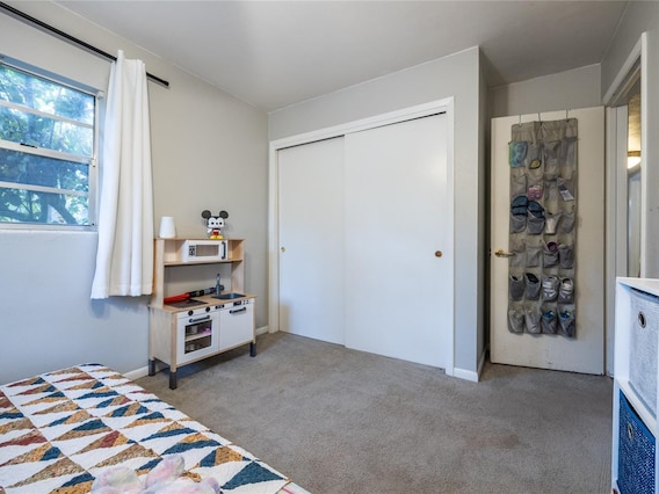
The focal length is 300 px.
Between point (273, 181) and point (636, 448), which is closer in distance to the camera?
point (636, 448)

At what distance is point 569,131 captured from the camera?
2.29 meters

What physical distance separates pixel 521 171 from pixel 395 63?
1391mm

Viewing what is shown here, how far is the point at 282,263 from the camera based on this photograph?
351 cm

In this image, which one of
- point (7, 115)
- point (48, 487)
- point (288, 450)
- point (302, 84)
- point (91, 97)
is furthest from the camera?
point (302, 84)

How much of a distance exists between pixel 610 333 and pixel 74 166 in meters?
4.12

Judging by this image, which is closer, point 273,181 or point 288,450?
point 288,450

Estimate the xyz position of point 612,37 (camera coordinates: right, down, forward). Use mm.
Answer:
(2041, -1509, 2060)

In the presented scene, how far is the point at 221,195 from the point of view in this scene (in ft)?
9.69

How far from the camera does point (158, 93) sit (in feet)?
8.08

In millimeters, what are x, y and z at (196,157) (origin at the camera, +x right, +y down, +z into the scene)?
(-1191, -811, 2734)

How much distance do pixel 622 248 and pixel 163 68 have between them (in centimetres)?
392

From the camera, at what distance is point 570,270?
232 cm

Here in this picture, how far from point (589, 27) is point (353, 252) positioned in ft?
7.89

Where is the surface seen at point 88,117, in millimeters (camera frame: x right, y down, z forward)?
(-1694, -913, 2172)

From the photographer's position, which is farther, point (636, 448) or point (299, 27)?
point (299, 27)

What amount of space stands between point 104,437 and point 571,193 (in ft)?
10.4

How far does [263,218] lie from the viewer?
3434 mm

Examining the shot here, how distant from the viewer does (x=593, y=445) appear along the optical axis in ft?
4.81

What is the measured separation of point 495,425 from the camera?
1662 millimetres

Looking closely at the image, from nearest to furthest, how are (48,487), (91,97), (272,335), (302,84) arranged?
(48,487), (91,97), (302,84), (272,335)

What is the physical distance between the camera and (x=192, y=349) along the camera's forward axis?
2.29 meters

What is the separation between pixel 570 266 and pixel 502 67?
1775 mm
